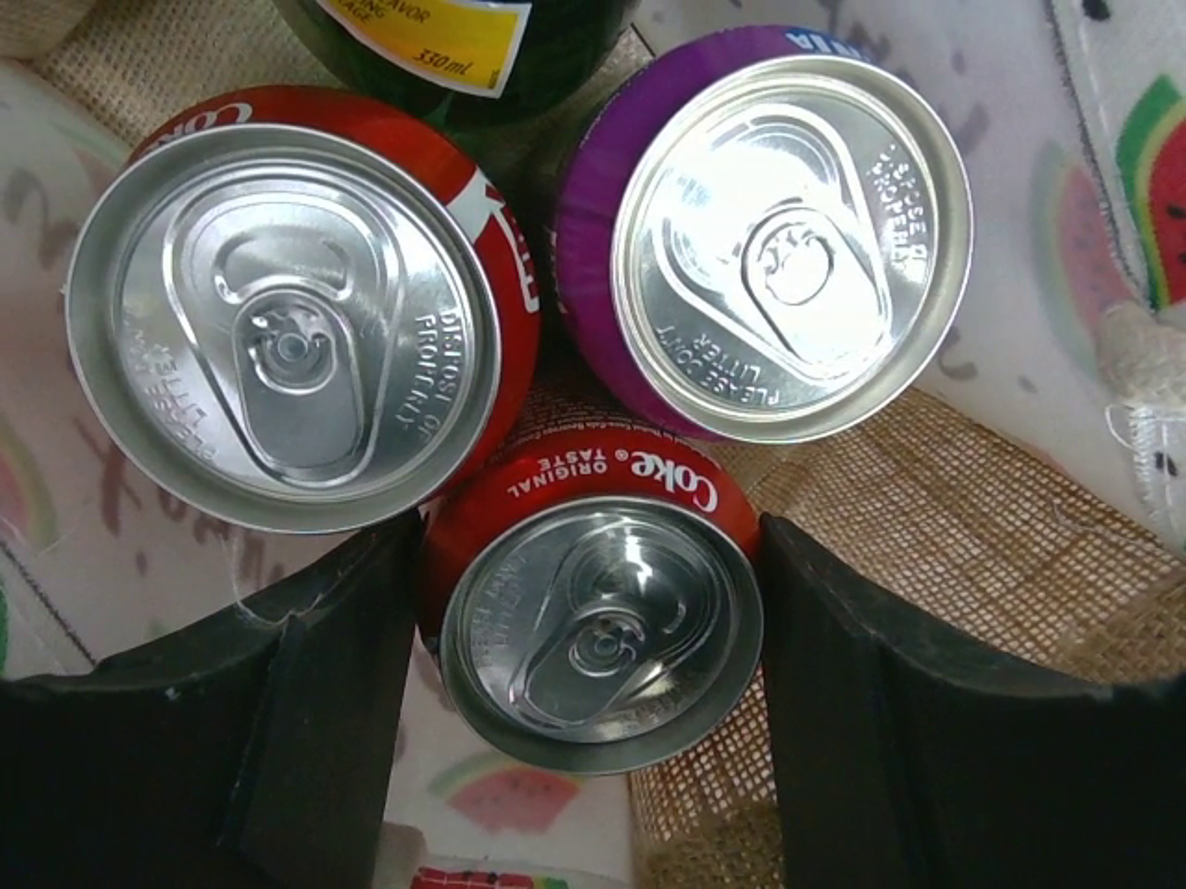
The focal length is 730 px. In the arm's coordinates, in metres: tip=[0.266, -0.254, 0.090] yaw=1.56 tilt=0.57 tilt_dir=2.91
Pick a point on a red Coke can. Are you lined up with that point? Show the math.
Red Coke can: at (603, 621)
Spot straight below the gripper: (581, 530)
Error right in the image ~ -0.002 m
Error up in the image ~ 0.002 m
Image right, in the arm's axes = (cos(yaw), sin(yaw)) = (cos(1.56), sin(1.56)) = (0.011, 1.000)
Image up, in the arm's axes = (-sin(yaw), cos(yaw)) = (-1.000, 0.011)
Move = error right * image right + error up * image up = -0.002 * (0.011, 1.000) + 0.002 * (-1.000, 0.011) = (-0.002, -0.002) m
Goal = tip + move = (0.266, -0.254) + (-0.002, -0.002) = (0.264, -0.256) m
Length of the move = sqrt((-0.002)**2 + (-0.002)**2) = 0.003 m
Lined up (within 0.02 m)? 0.003 < 0.02, so yes
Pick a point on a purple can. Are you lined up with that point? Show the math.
Purple can: at (788, 243)
Spot straight below the gripper: (581, 530)
Error right in the image ~ 0.024 m
Error up in the image ~ 0.059 m
Image right, in the arm's axes = (cos(yaw), sin(yaw)) = (cos(1.56), sin(1.56)) = (0.011, 1.000)
Image up, in the arm's axes = (-sin(yaw), cos(yaw)) = (-1.000, 0.011)
Move = error right * image right + error up * image up = 0.024 * (0.011, 1.000) + 0.059 * (-1.000, 0.011) = (-0.059, 0.025) m
Goal = tip + move = (0.266, -0.254) + (-0.059, 0.025) = (0.207, -0.229) m
Length of the move = sqrt((-0.059)**2 + 0.025**2) = 0.064 m
Lined up (within 0.02 m)? 0.064 >= 0.02, so no
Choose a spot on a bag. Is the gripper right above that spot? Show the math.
Bag: at (964, 521)
Spot straight below the gripper: (581, 530)
Error right in the image ~ 0.077 m
Error up in the image ~ 0.004 m
Image right, in the arm's axes = (cos(yaw), sin(yaw)) = (cos(1.56), sin(1.56)) = (0.011, 1.000)
Image up, in the arm's axes = (-sin(yaw), cos(yaw)) = (-1.000, 0.011)
Move = error right * image right + error up * image up = 0.077 * (0.011, 1.000) + 0.004 * (-1.000, 0.011) = (-0.003, 0.077) m
Goal = tip + move = (0.266, -0.254) + (-0.003, 0.077) = (0.263, -0.177) m
Length of the move = sqrt((-0.003)**2 + 0.077**2) = 0.077 m
Lined up (within 0.02 m)? 0.077 >= 0.02, so no
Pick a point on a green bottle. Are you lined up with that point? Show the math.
Green bottle: at (447, 45)
Spot straight below the gripper: (581, 530)
Error right in the image ~ -0.022 m
Error up in the image ~ 0.084 m
Image right, in the arm's axes = (cos(yaw), sin(yaw)) = (cos(1.56), sin(1.56)) = (0.011, 1.000)
Image up, in the arm's axes = (-sin(yaw), cos(yaw)) = (-1.000, 0.011)
Move = error right * image right + error up * image up = -0.022 * (0.011, 1.000) + 0.084 * (-1.000, 0.011) = (-0.084, -0.021) m
Goal = tip + move = (0.266, -0.254) + (-0.084, -0.021) = (0.182, -0.275) m
Length of the move = sqrt((-0.084)**2 + (-0.021)**2) = 0.087 m
Lined up (within 0.02 m)? 0.087 >= 0.02, so no
